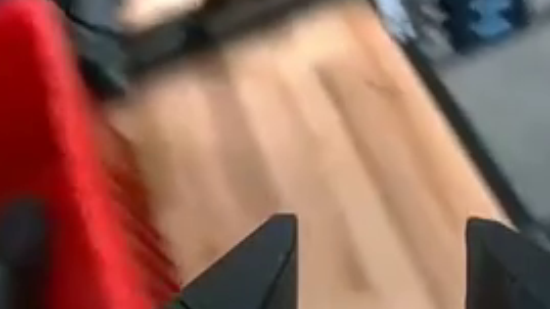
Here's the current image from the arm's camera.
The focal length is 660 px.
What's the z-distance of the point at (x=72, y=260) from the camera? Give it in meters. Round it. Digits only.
0.68

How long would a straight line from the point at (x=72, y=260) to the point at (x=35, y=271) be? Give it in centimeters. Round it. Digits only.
4

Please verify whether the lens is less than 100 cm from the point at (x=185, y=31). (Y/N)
Y

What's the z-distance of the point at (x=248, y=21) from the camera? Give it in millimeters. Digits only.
800

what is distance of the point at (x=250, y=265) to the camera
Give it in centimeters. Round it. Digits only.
9

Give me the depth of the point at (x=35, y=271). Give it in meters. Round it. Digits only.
0.67

